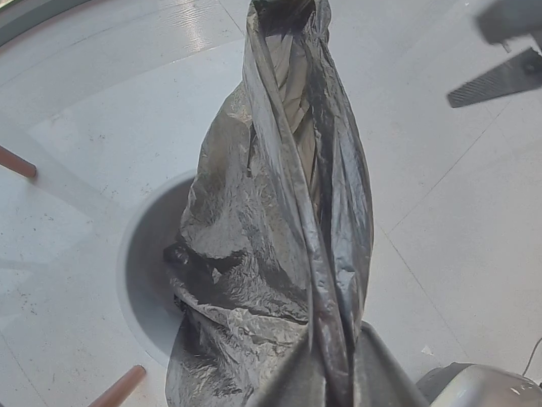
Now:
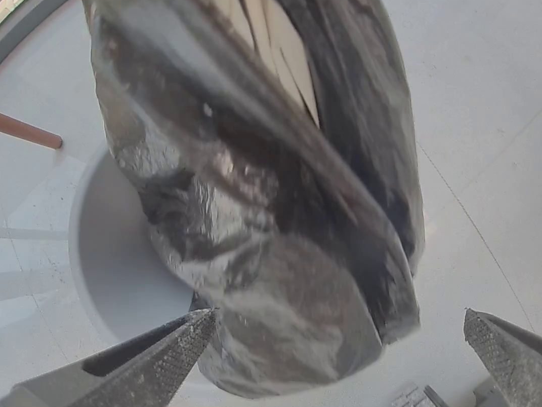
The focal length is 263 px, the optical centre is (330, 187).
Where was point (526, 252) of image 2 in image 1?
[444, 277]
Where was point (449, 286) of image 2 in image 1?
[384, 306]
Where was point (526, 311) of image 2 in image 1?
[448, 324]
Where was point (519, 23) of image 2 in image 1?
[443, 92]
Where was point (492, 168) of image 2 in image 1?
[415, 212]
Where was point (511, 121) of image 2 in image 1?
[431, 175]
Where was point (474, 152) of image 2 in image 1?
[401, 200]
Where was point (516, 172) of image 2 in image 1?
[434, 215]
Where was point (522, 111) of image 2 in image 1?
[439, 166]
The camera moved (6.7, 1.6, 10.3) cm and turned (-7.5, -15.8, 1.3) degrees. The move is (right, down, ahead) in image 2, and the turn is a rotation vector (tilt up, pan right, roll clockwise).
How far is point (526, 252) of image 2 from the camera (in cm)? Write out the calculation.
Same point in image 1: (444, 277)
Lens distortion: too large to triangulate
Depth ≈ 47.3 cm
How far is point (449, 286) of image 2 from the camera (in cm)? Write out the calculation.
Same point in image 1: (384, 306)
Lens distortion: too large to triangulate
Depth ≈ 43.9 cm
